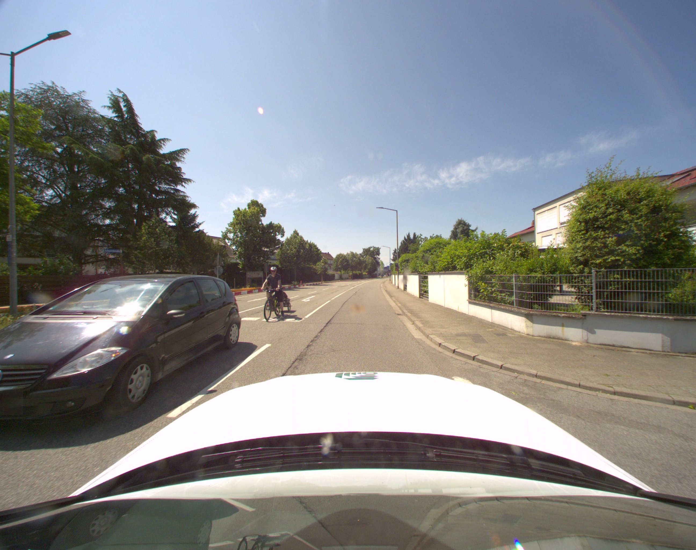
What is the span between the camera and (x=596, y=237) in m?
5.48

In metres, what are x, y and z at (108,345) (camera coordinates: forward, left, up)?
(2.85, 2.67, -0.78)

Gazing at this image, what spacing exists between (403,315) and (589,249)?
6.19m

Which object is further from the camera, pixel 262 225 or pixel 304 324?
pixel 262 225

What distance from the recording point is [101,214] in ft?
89.2

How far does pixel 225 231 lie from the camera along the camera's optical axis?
29873 mm

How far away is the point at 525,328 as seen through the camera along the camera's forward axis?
623cm

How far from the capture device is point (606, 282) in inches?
214

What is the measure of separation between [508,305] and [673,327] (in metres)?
2.84

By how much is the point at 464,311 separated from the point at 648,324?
4.96m

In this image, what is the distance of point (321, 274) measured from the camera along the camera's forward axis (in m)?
65.0

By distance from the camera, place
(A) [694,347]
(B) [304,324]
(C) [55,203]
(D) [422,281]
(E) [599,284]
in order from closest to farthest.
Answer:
(A) [694,347] < (E) [599,284] < (B) [304,324] < (D) [422,281] < (C) [55,203]

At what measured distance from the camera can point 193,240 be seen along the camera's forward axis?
28363 millimetres

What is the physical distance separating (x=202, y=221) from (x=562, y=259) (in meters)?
40.6

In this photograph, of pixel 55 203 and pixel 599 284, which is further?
pixel 55 203

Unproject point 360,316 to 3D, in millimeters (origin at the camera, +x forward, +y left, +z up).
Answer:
(9882, -296, -1618)

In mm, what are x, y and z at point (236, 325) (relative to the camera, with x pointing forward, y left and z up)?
(5798, 2587, -1135)

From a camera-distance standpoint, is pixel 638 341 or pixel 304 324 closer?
pixel 638 341

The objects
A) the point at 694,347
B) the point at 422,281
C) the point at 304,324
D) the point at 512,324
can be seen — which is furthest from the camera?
the point at 422,281

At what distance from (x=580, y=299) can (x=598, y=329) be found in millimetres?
1346

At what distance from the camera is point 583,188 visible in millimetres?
6105

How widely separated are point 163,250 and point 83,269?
617cm

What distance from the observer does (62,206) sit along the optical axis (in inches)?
913
